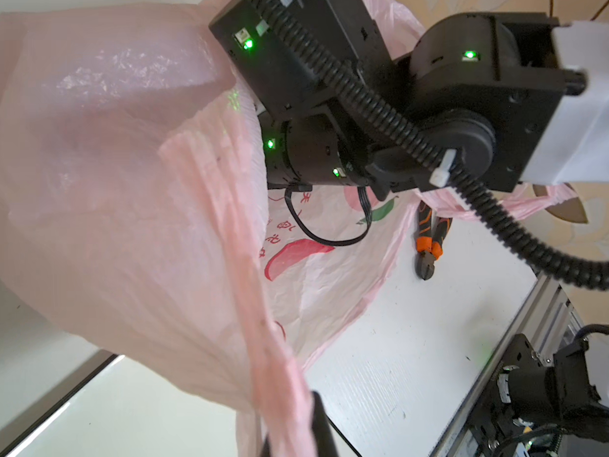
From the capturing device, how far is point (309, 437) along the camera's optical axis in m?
0.074

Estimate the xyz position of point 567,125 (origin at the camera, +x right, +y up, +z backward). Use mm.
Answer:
(107, 39, -133)

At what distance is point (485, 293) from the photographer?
0.526 metres

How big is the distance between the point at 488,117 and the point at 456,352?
39.0 cm

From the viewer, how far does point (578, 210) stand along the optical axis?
1.974ft

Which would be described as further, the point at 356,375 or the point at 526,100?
the point at 356,375

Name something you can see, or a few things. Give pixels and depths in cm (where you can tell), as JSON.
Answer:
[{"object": "plastic bag", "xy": [116, 174]}, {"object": "counter", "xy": [391, 363], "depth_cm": 38.8}]

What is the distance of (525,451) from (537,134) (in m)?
0.489

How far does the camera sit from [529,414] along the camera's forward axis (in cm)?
41.5

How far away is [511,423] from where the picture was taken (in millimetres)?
428

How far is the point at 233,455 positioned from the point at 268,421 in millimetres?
238

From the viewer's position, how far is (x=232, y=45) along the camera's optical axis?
0.154 m

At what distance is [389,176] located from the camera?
171 millimetres

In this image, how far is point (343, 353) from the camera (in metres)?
0.360

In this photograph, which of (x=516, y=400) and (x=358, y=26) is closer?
(x=358, y=26)

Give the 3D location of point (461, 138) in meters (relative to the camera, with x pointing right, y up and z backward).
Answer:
(0.064, 0.034, -0.132)

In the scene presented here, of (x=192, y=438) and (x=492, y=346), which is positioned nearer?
(x=192, y=438)

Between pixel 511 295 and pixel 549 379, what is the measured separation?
177 millimetres
